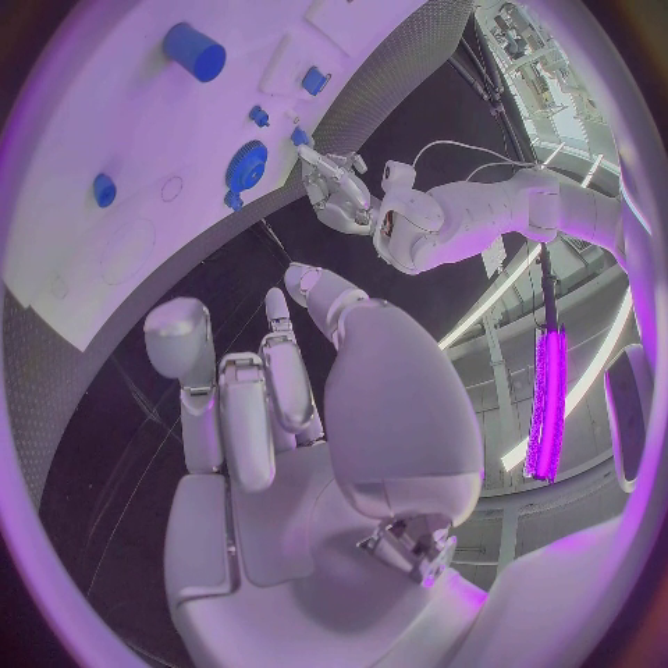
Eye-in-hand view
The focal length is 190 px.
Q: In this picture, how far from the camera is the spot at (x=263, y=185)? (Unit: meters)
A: Maybe 0.28 meters.
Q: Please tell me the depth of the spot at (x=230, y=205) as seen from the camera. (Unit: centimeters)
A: 21 centimeters.
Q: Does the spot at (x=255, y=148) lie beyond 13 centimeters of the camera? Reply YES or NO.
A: YES
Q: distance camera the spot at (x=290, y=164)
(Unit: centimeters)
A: Close to 30 centimeters.
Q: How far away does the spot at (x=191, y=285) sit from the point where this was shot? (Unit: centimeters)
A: Close to 65 centimeters.
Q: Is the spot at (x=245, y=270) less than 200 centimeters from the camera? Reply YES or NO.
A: YES
